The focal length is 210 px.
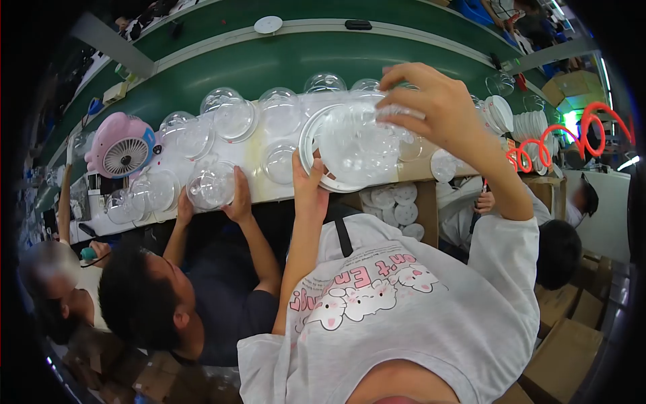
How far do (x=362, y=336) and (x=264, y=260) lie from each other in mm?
473

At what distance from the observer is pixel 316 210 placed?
0.34m

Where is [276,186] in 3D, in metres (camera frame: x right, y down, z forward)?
(-0.158, -0.089, 0.612)

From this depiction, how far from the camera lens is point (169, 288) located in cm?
29.9

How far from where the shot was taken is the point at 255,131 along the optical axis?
0.58 meters

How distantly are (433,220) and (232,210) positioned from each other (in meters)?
0.84

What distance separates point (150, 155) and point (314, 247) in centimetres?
64.2

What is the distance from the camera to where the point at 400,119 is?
181 millimetres

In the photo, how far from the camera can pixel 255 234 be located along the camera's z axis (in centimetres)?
61.7

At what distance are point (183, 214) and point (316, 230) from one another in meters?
0.45

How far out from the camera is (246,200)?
1.880 feet

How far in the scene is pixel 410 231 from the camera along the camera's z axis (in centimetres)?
95.4

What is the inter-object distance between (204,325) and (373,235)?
49.2 centimetres

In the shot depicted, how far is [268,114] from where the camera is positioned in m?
0.57

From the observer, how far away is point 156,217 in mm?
560

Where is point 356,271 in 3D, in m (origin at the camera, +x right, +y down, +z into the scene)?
(0.047, 0.095, 0.338)

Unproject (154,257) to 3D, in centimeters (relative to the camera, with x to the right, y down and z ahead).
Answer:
(-32.7, 7.9, 28.0)
